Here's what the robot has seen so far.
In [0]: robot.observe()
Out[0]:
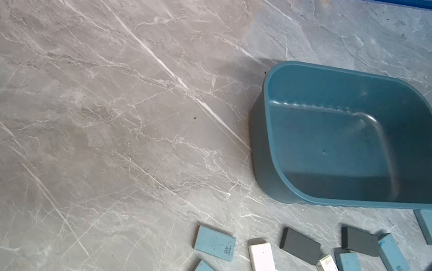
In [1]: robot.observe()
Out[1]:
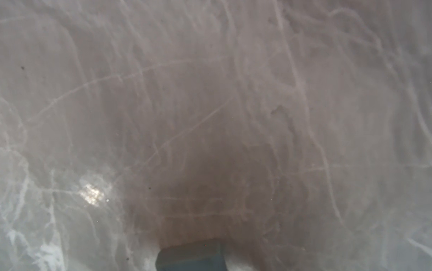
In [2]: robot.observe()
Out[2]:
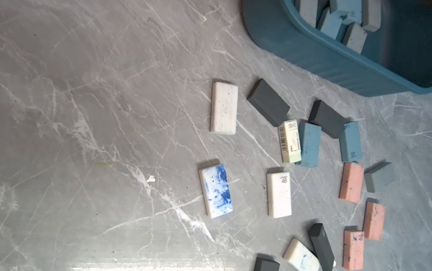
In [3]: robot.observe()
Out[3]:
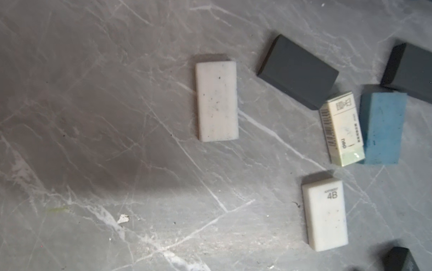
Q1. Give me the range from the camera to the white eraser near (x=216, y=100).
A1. roughly 15 centimetres

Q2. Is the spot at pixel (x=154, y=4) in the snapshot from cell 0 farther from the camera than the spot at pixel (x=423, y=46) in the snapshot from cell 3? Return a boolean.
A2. true

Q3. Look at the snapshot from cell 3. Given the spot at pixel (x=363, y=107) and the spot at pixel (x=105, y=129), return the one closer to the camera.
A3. the spot at pixel (x=105, y=129)

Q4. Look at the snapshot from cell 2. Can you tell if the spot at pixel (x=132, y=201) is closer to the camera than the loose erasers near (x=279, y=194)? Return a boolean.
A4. true

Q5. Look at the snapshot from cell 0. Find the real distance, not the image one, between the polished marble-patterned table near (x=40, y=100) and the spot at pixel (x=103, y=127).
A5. roughly 8 centimetres

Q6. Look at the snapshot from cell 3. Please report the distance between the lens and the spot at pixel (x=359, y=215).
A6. roughly 18 centimetres

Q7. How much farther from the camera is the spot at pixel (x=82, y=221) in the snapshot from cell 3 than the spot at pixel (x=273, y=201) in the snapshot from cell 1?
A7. 6 centimetres

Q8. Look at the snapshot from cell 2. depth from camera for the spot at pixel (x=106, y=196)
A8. roughly 19 centimetres

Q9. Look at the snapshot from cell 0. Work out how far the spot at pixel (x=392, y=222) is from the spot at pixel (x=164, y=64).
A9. roughly 37 centimetres

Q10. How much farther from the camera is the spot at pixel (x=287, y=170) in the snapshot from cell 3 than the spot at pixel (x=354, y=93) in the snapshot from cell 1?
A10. 9 centimetres

